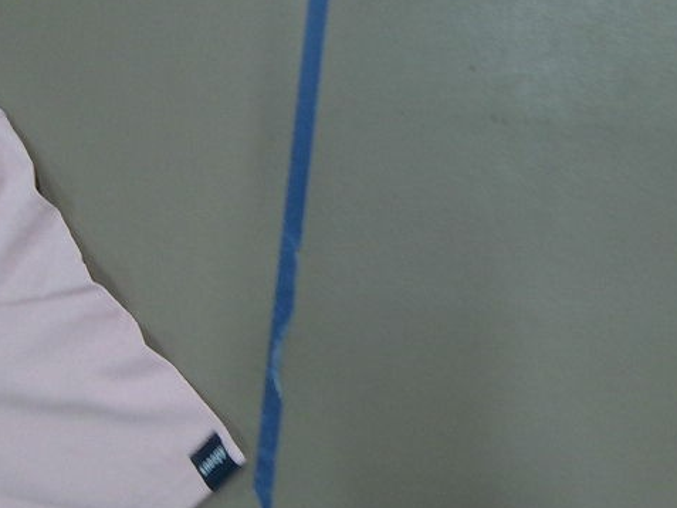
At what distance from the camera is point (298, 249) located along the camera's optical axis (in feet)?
1.029

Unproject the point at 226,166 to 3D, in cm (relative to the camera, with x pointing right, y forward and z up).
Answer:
(-5.4, 32.4, 4.2)

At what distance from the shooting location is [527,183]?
0.963 feet

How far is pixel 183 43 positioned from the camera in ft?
1.089

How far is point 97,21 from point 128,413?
0.197 metres

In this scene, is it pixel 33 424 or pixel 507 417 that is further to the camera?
pixel 33 424

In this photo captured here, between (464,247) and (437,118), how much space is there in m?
0.061

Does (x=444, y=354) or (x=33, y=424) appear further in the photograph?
(x=33, y=424)

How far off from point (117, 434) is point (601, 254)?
0.245 metres

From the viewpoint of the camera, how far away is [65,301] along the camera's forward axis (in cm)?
33.6

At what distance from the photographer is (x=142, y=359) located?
0.326m

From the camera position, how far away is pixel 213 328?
1.049ft

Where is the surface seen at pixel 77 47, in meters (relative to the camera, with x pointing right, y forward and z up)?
(-0.132, 0.344, 0.104)

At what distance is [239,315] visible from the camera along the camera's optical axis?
12.50 inches

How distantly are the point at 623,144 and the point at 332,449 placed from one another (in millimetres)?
192

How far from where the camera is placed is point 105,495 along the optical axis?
12.80 inches

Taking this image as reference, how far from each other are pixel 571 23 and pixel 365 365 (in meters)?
0.182

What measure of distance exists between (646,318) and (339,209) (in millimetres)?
146

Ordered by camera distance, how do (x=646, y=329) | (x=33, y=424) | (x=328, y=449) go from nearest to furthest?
(x=646, y=329)
(x=328, y=449)
(x=33, y=424)

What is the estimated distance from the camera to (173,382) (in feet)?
1.055

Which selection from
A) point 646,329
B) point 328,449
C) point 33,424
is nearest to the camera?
point 646,329

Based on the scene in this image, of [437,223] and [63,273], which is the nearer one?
[437,223]

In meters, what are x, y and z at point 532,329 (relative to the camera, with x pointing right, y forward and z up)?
(0.087, 0.289, -0.034)
